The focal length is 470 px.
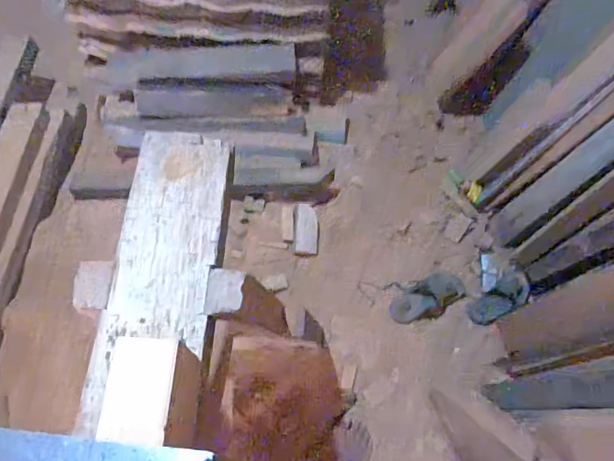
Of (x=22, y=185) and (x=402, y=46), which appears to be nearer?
(x=22, y=185)

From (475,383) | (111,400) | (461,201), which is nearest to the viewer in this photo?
(111,400)

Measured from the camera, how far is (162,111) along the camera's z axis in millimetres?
1669

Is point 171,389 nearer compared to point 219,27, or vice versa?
point 171,389

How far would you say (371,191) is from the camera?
1785 millimetres

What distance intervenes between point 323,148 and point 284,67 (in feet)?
1.044

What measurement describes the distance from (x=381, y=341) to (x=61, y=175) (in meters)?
1.343

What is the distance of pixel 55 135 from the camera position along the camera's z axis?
1759 millimetres

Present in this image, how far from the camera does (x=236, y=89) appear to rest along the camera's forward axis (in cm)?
170.9

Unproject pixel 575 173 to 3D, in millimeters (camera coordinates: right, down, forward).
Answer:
(797, -170, 1392)

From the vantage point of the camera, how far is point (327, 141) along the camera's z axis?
5.764 ft

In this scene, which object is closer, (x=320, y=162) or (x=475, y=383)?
(x=475, y=383)

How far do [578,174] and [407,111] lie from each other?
25.92 inches

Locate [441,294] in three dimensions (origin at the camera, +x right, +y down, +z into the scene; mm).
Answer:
(441, 210, 1539)

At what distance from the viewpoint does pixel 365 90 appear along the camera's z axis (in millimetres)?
1763

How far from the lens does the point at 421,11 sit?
1.802 m

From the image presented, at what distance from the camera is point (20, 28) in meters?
1.666

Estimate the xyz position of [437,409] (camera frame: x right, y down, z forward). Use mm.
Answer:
(400, 548, 1435)

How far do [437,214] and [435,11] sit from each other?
0.795 metres

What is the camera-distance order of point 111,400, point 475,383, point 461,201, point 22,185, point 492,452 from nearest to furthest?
point 111,400 < point 492,452 < point 475,383 < point 22,185 < point 461,201

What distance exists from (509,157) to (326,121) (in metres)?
0.656

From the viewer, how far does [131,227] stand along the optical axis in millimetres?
719

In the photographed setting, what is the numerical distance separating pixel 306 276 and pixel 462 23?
1110mm
